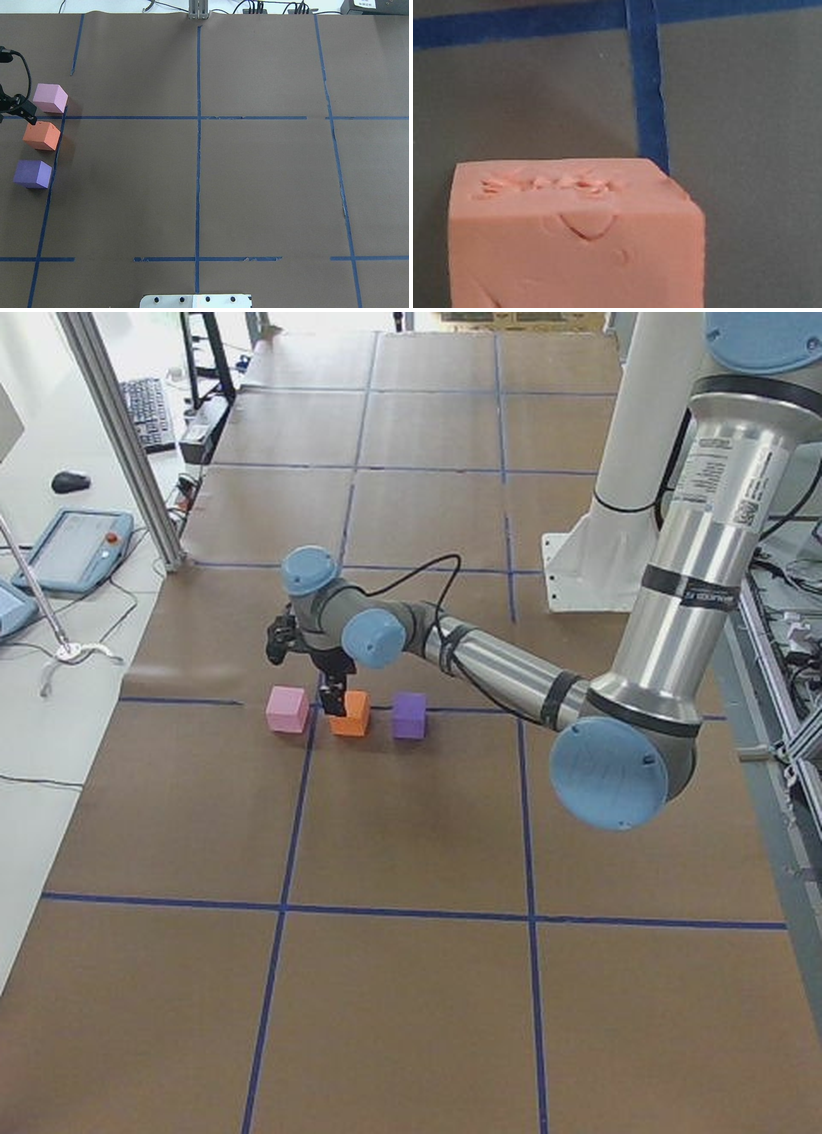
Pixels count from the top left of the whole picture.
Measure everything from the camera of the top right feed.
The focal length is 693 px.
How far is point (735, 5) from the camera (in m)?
0.22
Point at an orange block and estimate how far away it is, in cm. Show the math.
Location: (574, 289)
Opposite edges: (451, 282), (703, 282)
Apparent size = 703 - 451 = 252 px
Real size: about 5.8 cm
Distance = focal length * real size / apparent size = 693 * 5.8 / 252 = 16.0 cm
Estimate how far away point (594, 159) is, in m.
0.22
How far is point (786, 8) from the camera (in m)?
0.22
